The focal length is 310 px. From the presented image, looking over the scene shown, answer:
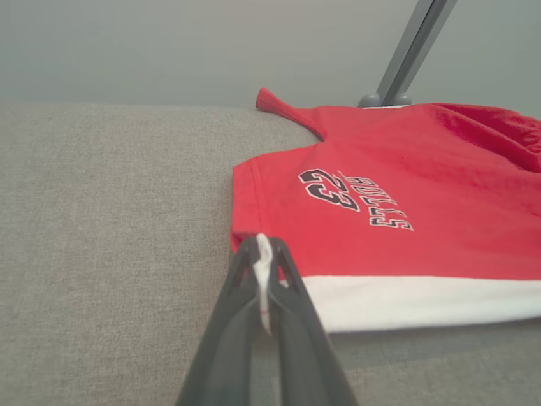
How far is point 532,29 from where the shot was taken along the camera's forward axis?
0.594 metres

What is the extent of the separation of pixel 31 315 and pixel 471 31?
75.9 cm

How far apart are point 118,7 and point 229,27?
0.159 meters

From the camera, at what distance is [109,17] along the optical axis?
0.458 metres

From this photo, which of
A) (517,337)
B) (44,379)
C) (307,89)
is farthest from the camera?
(307,89)

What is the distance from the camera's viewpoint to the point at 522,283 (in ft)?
0.567

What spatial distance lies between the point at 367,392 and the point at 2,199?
9.59 inches

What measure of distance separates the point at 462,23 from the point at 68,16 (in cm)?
64.7

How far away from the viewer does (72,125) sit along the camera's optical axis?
10.18 inches

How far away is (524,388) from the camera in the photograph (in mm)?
159

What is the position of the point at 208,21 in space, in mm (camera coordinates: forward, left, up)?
(491, 95, 275)

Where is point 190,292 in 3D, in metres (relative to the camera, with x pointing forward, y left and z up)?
(0.169, 0.044, -0.049)

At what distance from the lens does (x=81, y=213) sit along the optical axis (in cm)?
19.5

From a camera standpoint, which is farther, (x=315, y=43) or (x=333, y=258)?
(x=315, y=43)

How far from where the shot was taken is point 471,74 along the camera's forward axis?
2.161ft

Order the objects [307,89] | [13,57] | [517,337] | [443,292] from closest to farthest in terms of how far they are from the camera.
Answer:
[443,292]
[517,337]
[13,57]
[307,89]

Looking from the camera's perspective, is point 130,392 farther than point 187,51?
No

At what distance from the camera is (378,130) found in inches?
11.64

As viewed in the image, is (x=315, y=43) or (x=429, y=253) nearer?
(x=429, y=253)

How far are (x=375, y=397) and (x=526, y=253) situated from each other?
0.463 ft

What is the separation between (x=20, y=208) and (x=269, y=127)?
203 mm

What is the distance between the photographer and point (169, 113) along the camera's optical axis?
29.2cm

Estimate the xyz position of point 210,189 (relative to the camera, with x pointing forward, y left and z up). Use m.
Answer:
(0.225, 0.043, 0.009)
